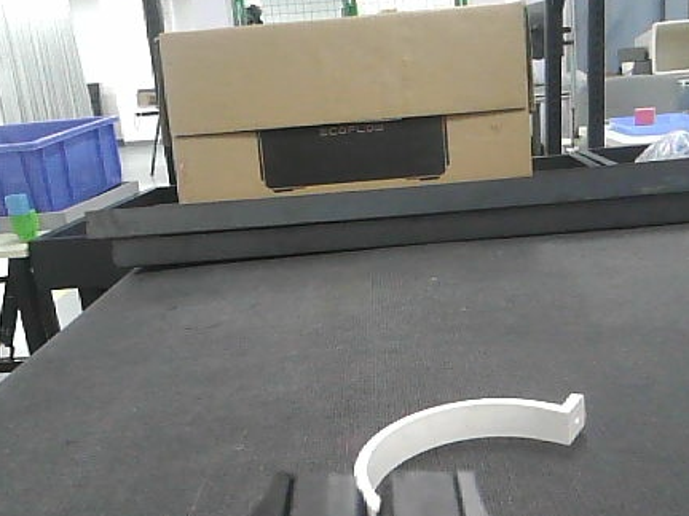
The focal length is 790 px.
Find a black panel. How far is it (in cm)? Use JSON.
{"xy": [348, 153], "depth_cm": 102.8}
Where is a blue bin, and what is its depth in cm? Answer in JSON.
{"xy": [0, 160], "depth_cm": 161.3}
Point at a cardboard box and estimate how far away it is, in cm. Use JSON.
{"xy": [345, 64], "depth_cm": 99.9}
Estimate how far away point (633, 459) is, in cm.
46.1
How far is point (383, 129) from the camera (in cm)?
101.9
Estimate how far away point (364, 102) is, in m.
1.01
